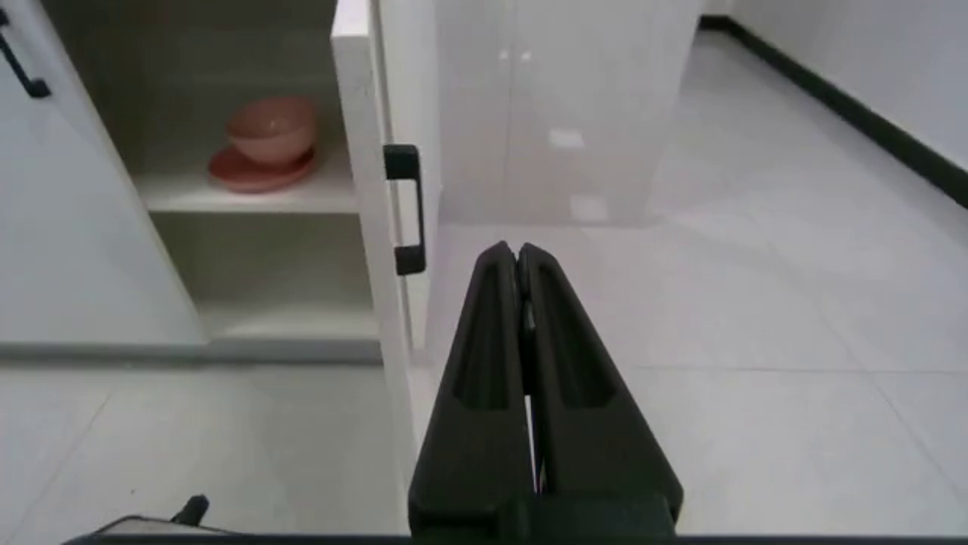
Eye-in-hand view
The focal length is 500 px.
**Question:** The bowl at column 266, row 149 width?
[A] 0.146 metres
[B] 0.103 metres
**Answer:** A

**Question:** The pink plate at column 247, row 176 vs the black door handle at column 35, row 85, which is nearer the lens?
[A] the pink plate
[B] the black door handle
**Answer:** B

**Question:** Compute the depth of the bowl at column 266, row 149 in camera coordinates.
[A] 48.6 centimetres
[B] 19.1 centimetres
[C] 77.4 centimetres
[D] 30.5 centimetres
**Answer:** C

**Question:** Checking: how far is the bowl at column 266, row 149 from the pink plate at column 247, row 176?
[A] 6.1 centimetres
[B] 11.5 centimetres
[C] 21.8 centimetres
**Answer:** A

